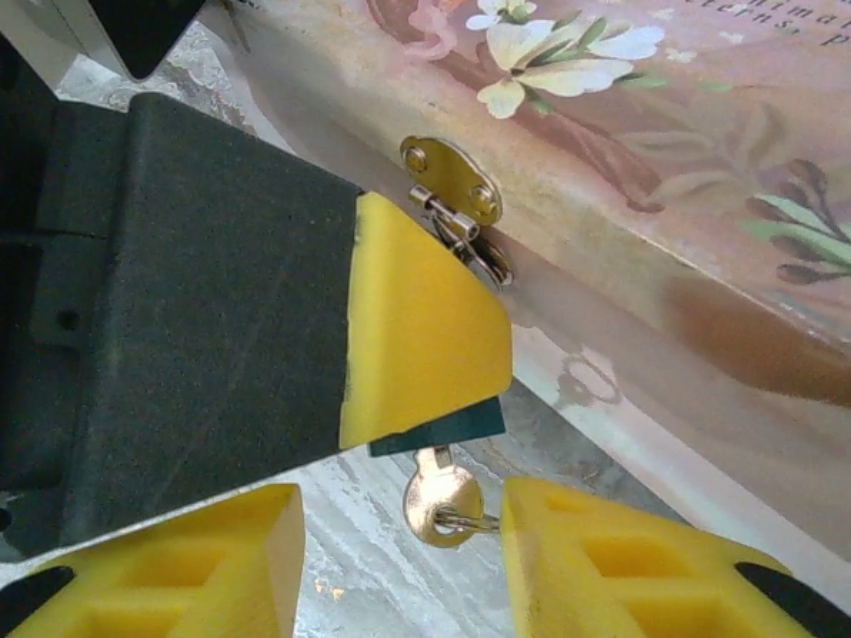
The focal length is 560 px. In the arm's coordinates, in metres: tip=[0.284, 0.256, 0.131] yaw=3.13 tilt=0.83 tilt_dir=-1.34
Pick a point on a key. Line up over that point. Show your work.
Key: pixel (443, 488)
Where the gripper would land: (424, 506)
Gap right in the picture ≈ 0.004 m
Gap up in the picture ≈ 0.003 m
Picture right, in the arm's axes = (cos(yaw), sin(yaw)) = (cos(3.13), sin(3.13)) = (-1.000, 0.012)
Picture up, in the arm's axes = (-sin(yaw), cos(yaw)) = (-0.012, -1.000)
Move = gap right × picture right + gap up × picture up = 0.004 × (-1.000, 0.012) + 0.003 × (-0.012, -1.000) = (-0.004, -0.003) m
Goal = tip + move = (0.284, 0.256) + (-0.004, -0.003) = (0.280, 0.253) m
Length of the move = √((-0.004)² + (-0.003)²) = 0.005 m
Lined up already (within 0.02 m)? 0.005 < 0.02, so yes
